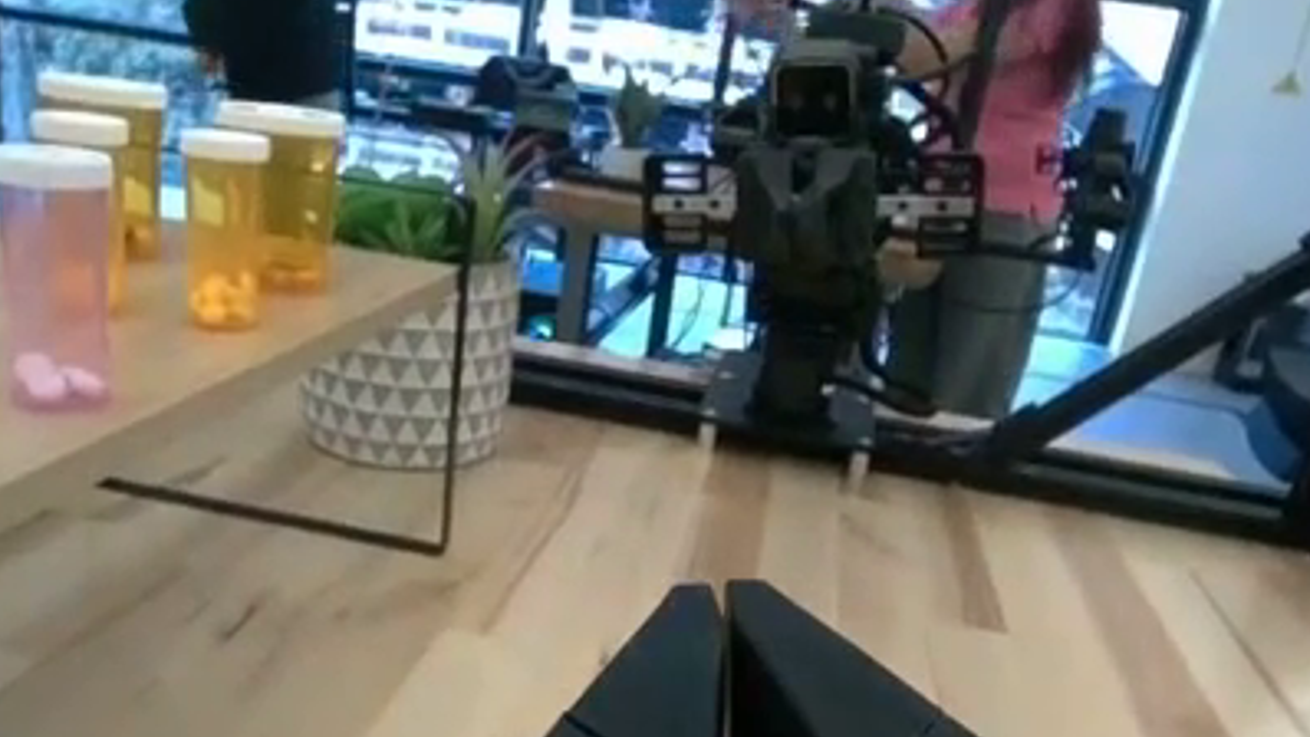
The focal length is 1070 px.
<question>The length of the pink bottle near [51, 182] is what in metres? Tell me briefly.</question>
<answer>About 0.062 meters, I think.</answer>
<question>The pink bottle near [51, 182] is how far from the camera in metres? Answer in a sentence.</question>
<answer>It's 0.238 meters away.</answer>
<question>What's the camera depth reading for the potted plant near [380, 386] in metres? Tell me briefly.</question>
<answer>Approximately 0.617 meters.</answer>
